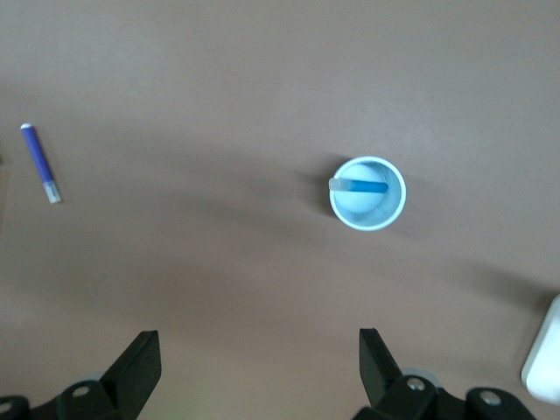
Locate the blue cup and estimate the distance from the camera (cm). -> (x=387, y=213), 43.0cm
